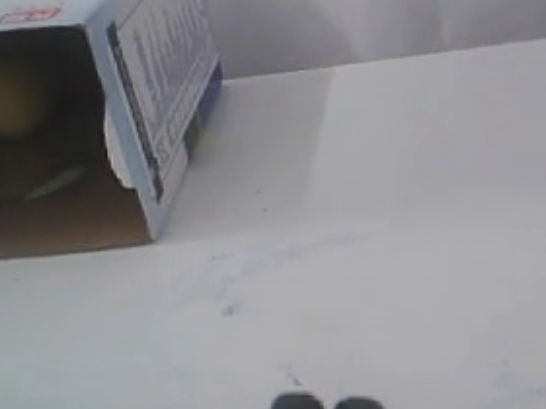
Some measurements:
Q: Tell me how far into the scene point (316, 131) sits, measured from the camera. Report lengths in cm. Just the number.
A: 67.4
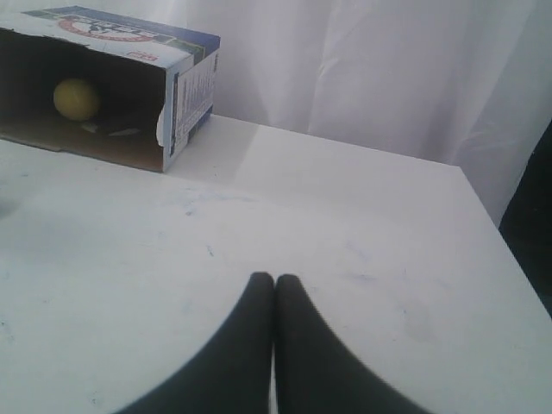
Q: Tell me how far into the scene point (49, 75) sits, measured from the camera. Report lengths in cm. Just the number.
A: 67.7
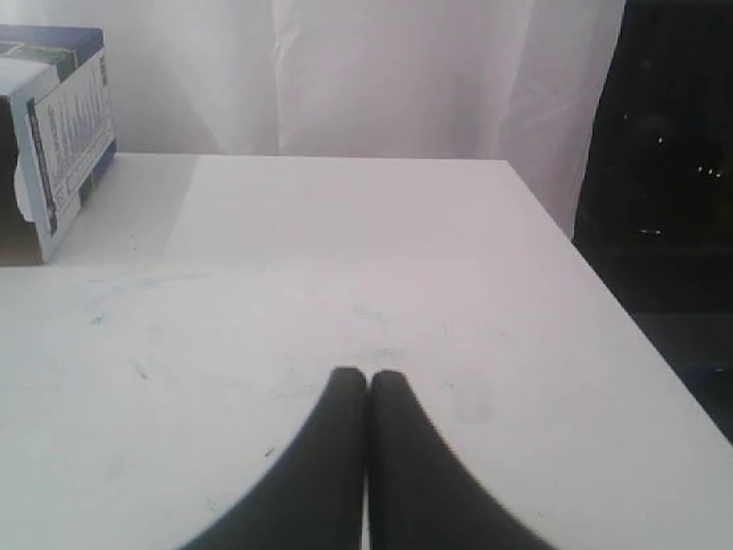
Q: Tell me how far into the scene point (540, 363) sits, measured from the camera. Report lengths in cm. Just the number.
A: 45.1
